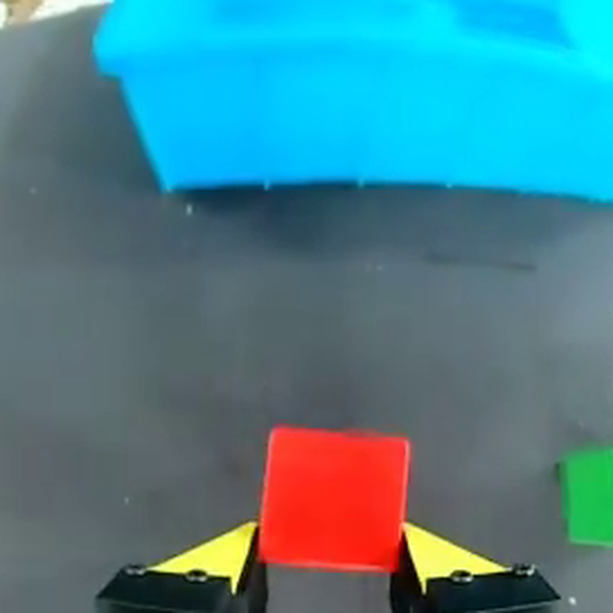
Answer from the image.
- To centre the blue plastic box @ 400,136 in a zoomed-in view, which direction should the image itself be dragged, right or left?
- Left
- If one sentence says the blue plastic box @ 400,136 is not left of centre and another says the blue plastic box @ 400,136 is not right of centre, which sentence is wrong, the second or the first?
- The second
